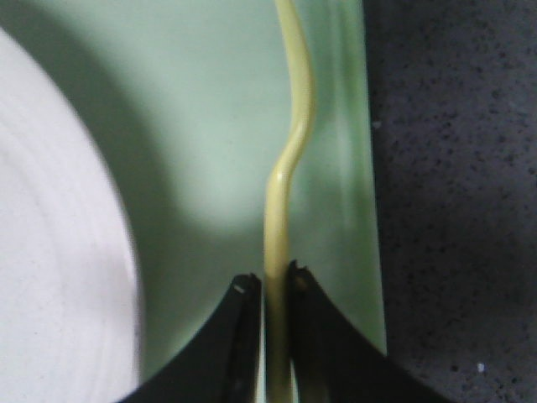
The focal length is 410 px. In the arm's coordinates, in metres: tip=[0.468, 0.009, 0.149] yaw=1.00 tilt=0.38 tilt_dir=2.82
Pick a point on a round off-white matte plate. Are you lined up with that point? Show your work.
Round off-white matte plate: at (70, 310)
Going straight down, the gripper lands at: (276, 305)
Gap right in the image ≈ -0.075 m
Gap up in the image ≈ -0.008 m
Image right, in the arm's axes = (cos(yaw), sin(yaw)) = (cos(1.00), sin(1.00)) = (0.540, 0.841)
Image up, in the arm's axes = (-sin(yaw), cos(yaw)) = (-0.841, 0.540)
Move = gap right × image right + gap up × image up = -0.075 × (0.540, 0.841) + (-0.008) × (-0.841, 0.540) = (-0.034, -0.067) m
Goal = tip + move = (0.468, 0.009) + (-0.034, -0.067) = (0.434, -0.058) m
Length of the move = √((-0.034)² + (-0.067)²) = 0.075 m
Lined up (within 0.02 m)? 0.075 ≥ 0.02, so no
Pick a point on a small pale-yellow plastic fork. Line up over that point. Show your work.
Small pale-yellow plastic fork: at (300, 75)
Going straight down, the gripper lands at: (276, 305)
Gap right in the image ≈ 0.007 m
Gap up in the image ≈ 0.070 m
Image right, in the arm's axes = (cos(yaw), sin(yaw)) = (cos(1.00), sin(1.00)) = (0.540, 0.841)
Image up, in the arm's axes = (-sin(yaw), cos(yaw)) = (-0.841, 0.540)
Move = gap right × image right + gap up × image up = 0.007 × (0.540, 0.841) + 0.070 × (-0.841, 0.540) = (-0.055, 0.044) m
Goal = tip + move = (0.468, 0.009) + (-0.055, 0.044) = (0.413, 0.053) m
Length of the move = √((-0.055)² + 0.044²) = 0.070 m
Lined up before moving (within 0.02 m)? 0.070 ≥ 0.02, so no
